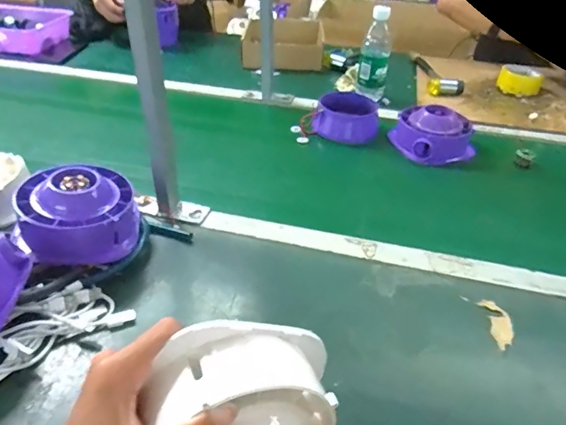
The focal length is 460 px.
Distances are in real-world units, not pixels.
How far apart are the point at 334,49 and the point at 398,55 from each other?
0.19 m

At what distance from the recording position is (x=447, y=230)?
0.74 m

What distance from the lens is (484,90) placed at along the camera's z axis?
101.3 centimetres

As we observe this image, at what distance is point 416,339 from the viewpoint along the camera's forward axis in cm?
48.6

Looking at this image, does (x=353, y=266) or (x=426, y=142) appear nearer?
(x=353, y=266)

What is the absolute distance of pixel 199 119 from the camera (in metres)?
0.79

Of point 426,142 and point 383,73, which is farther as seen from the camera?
point 383,73

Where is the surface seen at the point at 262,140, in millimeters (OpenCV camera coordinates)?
(-37, -130, 821)

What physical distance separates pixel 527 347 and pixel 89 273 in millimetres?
478

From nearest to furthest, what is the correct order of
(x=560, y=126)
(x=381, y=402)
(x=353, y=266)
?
(x=381, y=402), (x=353, y=266), (x=560, y=126)

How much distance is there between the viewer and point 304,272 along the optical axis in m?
0.55

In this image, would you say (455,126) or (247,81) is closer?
(455,126)

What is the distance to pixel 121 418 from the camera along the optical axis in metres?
0.26

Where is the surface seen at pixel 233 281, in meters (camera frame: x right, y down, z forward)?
(-0.059, 0.082, 0.546)

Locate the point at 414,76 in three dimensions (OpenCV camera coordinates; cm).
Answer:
(31.4, -32.4, 109.3)

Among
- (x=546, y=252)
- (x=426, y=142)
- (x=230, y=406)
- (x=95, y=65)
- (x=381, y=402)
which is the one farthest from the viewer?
(x=95, y=65)

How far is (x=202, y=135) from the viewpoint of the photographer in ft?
2.54

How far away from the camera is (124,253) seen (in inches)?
21.42

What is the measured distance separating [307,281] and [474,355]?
0.632 ft

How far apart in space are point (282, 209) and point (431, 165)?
277 millimetres

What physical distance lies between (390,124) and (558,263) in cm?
36.3

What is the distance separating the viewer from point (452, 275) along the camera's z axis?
22.03 inches

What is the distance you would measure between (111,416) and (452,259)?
452 mm
